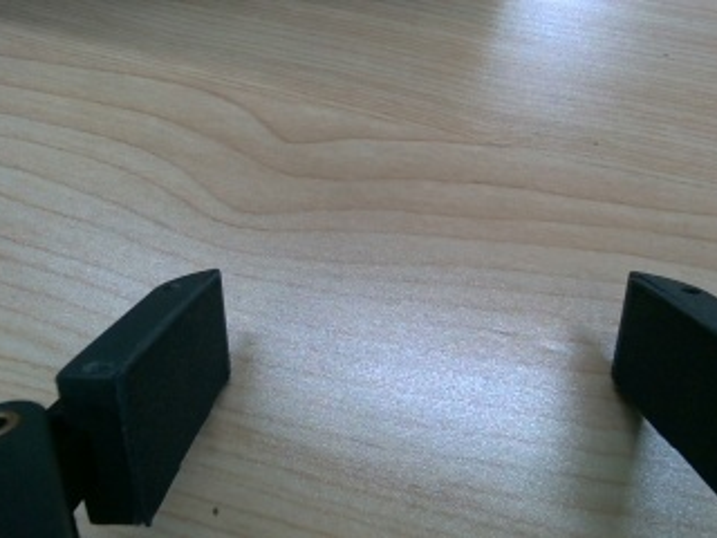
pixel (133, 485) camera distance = 6.3 centimeters
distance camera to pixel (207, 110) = 14.1 centimeters
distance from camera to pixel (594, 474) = 9.1 centimeters
